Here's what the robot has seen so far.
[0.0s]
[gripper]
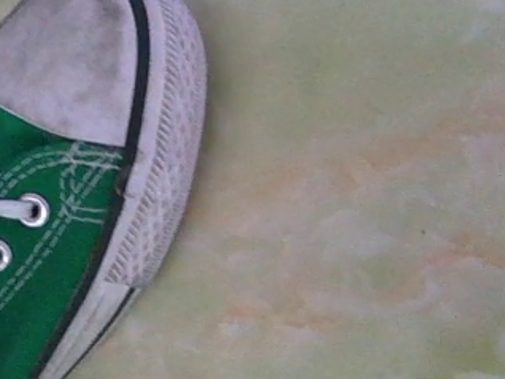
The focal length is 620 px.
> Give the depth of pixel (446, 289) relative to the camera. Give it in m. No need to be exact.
approx. 0.17 meters
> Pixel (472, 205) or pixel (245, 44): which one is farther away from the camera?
pixel (245, 44)
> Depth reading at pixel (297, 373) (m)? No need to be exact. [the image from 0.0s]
approx. 0.17 meters
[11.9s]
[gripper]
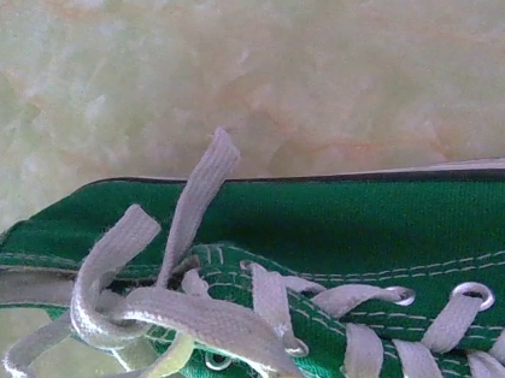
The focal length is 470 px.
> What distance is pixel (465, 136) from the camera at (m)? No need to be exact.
approx. 0.14 meters
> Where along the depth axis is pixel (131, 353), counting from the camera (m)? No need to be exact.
approx. 0.13 meters
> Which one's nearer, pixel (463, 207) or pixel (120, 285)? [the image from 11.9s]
pixel (463, 207)
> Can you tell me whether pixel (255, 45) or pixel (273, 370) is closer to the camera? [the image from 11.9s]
pixel (273, 370)
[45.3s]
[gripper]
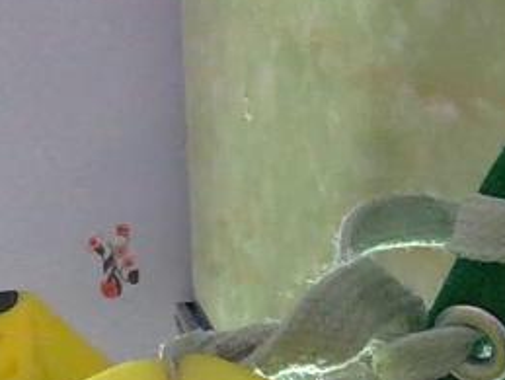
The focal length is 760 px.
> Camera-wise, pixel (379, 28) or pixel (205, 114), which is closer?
pixel (379, 28)
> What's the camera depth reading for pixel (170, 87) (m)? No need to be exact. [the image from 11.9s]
approx. 0.21 meters
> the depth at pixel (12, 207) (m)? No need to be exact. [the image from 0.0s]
approx. 0.16 meters
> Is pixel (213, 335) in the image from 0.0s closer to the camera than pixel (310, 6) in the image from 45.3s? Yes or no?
yes
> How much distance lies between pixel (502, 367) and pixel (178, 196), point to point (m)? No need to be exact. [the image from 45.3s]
approx. 0.61 meters
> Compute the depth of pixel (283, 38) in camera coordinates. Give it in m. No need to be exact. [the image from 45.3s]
approx. 0.35 meters
